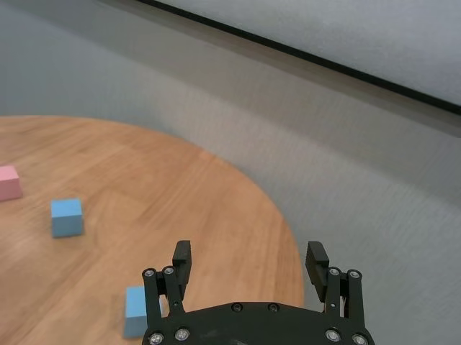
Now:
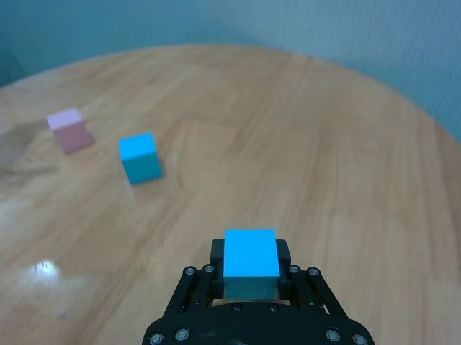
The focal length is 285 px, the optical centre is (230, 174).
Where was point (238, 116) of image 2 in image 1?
[150, 193]
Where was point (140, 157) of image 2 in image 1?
[68, 217]
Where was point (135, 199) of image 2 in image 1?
[54, 250]
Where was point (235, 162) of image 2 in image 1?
[141, 229]
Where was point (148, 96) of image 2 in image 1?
[77, 163]
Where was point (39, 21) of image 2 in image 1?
out of view
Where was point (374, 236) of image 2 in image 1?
[227, 291]
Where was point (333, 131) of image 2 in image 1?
[216, 216]
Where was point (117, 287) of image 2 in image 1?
[30, 318]
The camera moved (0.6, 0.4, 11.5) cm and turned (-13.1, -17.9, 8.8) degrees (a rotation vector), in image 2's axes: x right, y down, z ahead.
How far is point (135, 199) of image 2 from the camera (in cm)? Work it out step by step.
Match in image 1: (54, 250)
Lens distortion: small
With the camera's turn undone = (54, 250) rotated by (13.1, 17.9, -8.8) degrees = (171, 194)
Shift in x = 171 − 135 = 36 px
Pixels from centre = 171 − 230 = -59 px
Depth = (focal length × move right − pixels from centre × move ahead) / shift = (285 × 0.6 − (-59) × 11.5) / 36 = (171 − (-678.5)) / 36 = 849.5 / 36 = 23.6 cm
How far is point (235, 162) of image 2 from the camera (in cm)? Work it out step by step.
Match in image 1: (141, 229)
Lens distortion: small
With the camera's turn undone = (141, 229) rotated by (13.1, 17.9, -8.8) degrees = (238, 167)
Shift in y = 167 − 162 = 5 px, too small to triangulate
Depth by eye ≈ 27.4 cm
